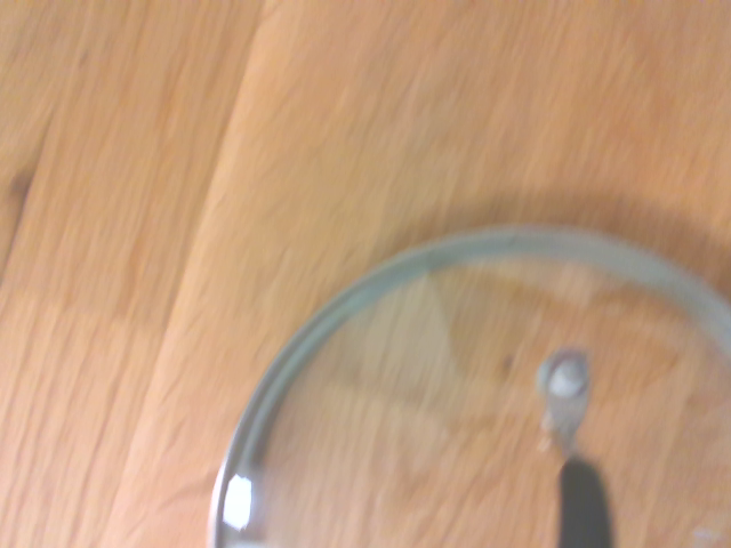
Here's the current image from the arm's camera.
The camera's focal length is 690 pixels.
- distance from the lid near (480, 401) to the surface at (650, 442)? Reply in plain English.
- Roughly 5.2 cm in a straight line.
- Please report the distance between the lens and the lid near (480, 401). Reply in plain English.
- About 21.1 cm.
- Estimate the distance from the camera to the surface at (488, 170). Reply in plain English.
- Maybe 21.0 cm.
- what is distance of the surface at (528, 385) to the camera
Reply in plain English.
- Close to 21.0 cm.
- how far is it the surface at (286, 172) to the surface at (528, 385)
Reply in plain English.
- My estimate is 9.8 cm.
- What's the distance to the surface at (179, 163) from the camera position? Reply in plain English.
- Depth: 21.2 cm.
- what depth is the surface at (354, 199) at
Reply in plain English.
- Its depth is about 21.1 cm.
